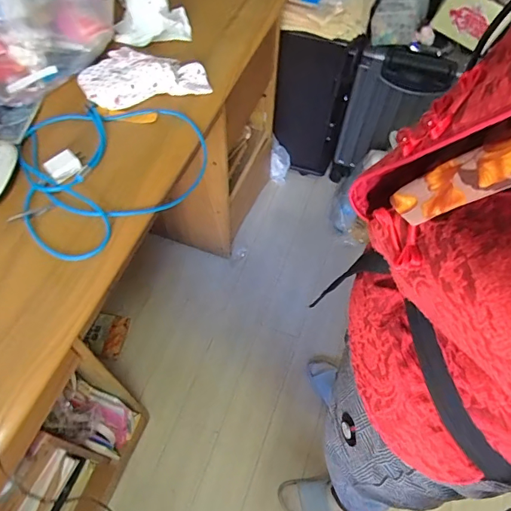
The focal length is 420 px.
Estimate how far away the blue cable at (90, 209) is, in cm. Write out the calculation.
Edges: (19, 164), (207, 164)
Actual size ≈ 30.5 cm
Size in pixels = 207 - 19 = 188 px
Depth = focal length * actual size / size in pixels = 420 * 30.5 / 188 = 68.1 cm
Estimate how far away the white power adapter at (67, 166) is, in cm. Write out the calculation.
Edges: (51, 178), (78, 156)
Actual size ≈ 5.6 cm
Size in pixels = sqrt((78 - 51)^2 + (178 - 156)^2) = 35 px
Depth = focal length * actual size / size in pixels = 420 * 5.6 / 35 = 67.2 cm
